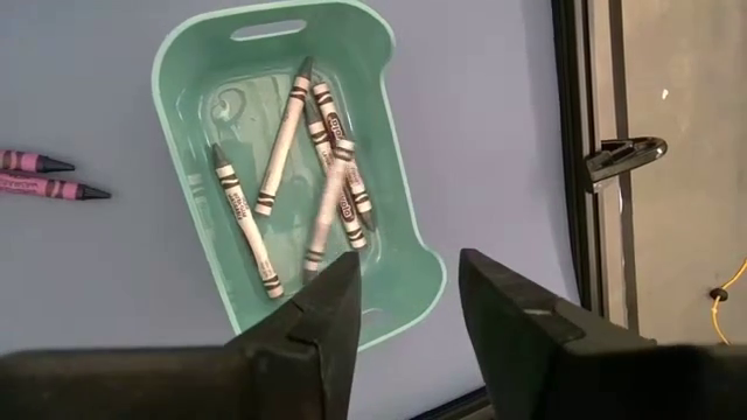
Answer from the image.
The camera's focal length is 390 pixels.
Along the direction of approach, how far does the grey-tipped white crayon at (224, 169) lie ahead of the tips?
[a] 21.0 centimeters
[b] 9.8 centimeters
[b]

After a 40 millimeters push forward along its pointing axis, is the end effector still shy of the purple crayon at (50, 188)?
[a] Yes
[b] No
[a]

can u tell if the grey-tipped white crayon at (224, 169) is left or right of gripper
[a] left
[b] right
[a]

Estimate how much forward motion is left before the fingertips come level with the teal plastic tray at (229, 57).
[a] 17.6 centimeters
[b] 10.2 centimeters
[b]

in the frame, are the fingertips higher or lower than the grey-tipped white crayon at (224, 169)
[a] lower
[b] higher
[a]

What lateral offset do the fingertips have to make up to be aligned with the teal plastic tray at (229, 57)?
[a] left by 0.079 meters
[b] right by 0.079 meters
[a]

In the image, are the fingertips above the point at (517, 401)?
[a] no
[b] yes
[b]

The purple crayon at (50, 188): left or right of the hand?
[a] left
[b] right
[a]

